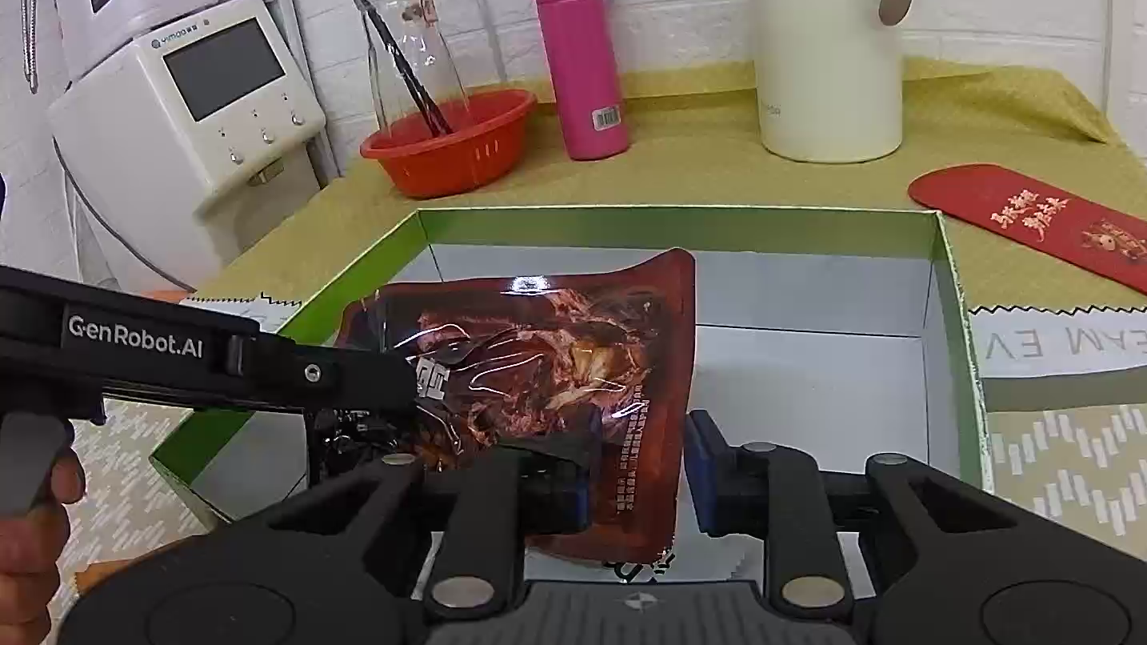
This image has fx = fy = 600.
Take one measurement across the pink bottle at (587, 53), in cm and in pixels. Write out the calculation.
Actual span ≈ 6.0 cm
Edge pixels: (548, 61), (613, 49)
Apparent span = √((613 − 548)² + (61 − 49)²) = 66 px
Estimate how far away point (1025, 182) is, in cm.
38.2
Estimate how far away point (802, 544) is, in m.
0.065
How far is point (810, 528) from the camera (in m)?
0.068
